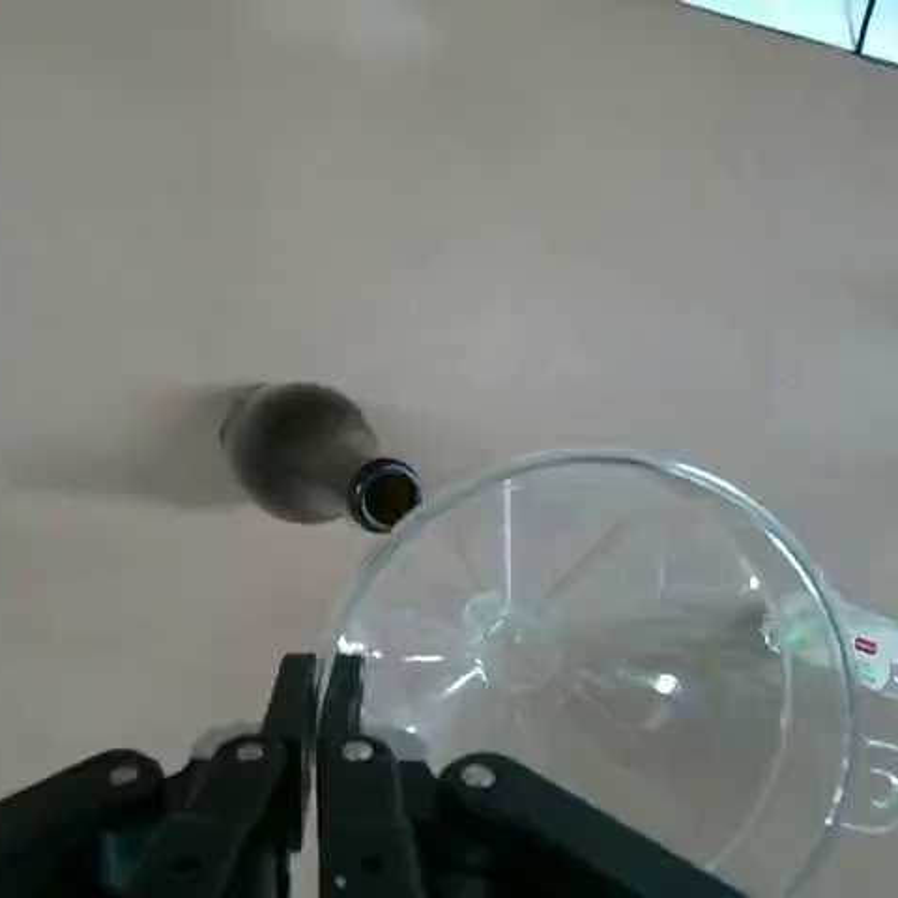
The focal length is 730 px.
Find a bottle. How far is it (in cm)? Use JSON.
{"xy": [300, 448], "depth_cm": 38.6}
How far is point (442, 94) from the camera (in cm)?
56.8
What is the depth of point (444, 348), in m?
0.587
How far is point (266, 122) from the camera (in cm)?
53.5
